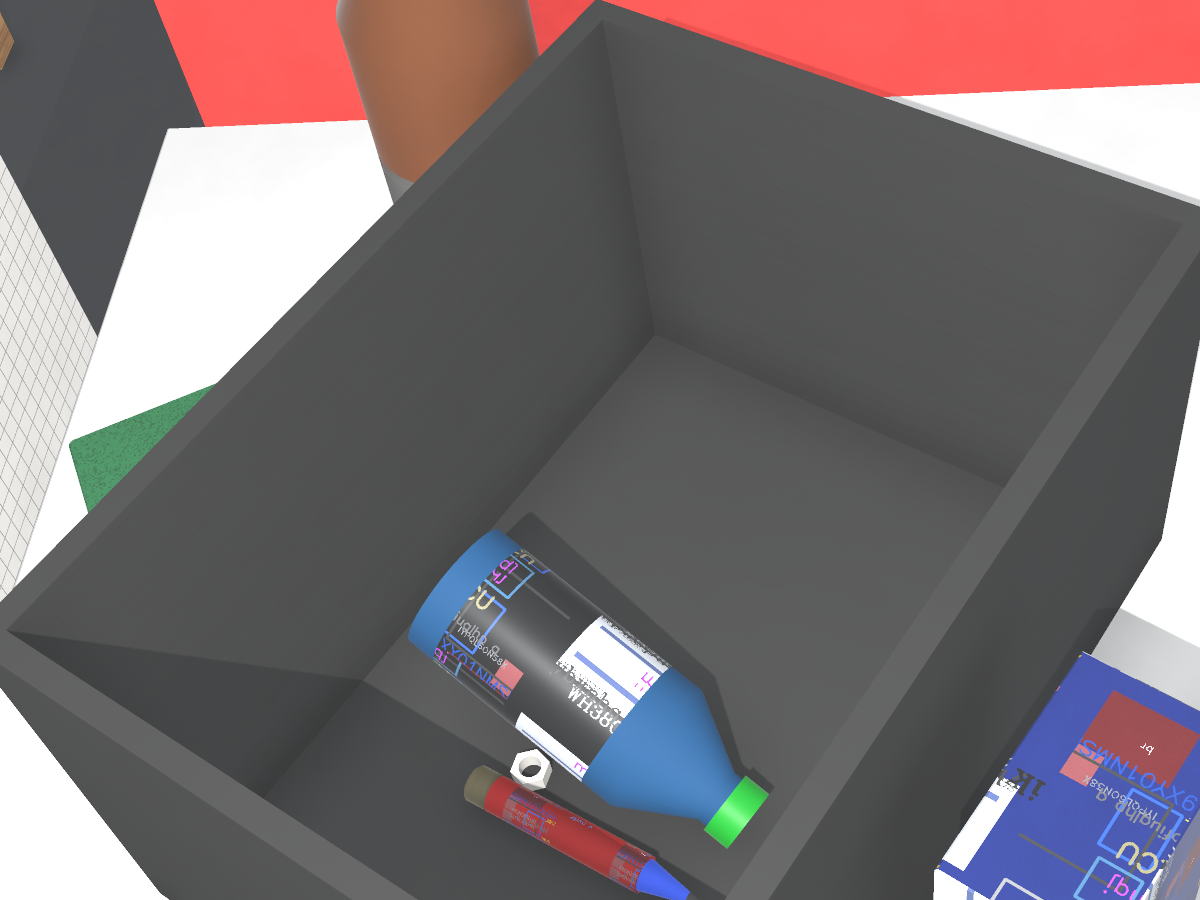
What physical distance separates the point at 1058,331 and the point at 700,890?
0.950ft

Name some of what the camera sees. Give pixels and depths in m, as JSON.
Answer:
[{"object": "marker", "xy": [571, 835], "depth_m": 0.794}, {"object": "bottle", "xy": [582, 688], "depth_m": 0.774}]

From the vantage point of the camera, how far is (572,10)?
1.14m

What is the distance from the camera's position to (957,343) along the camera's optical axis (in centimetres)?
83.5

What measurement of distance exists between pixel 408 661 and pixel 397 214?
0.775ft

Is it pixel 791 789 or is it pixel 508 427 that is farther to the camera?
pixel 508 427

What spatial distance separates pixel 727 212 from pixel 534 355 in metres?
0.12

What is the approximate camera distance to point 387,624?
0.88m

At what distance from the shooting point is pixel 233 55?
1198mm

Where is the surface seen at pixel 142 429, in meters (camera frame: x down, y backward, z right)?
(-0.011, -0.949, -0.240)

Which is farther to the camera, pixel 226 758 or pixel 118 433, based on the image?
pixel 118 433

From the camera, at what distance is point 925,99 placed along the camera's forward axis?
42.49 inches

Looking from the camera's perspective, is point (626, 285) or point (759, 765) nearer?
point (759, 765)

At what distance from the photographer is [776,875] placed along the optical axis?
0.56 m

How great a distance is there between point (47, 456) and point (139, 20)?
1.69 meters

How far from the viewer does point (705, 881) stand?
790 millimetres

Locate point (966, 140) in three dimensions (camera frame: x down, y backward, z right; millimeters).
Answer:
(-127, -741, 150)

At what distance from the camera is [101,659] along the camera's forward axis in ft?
2.31
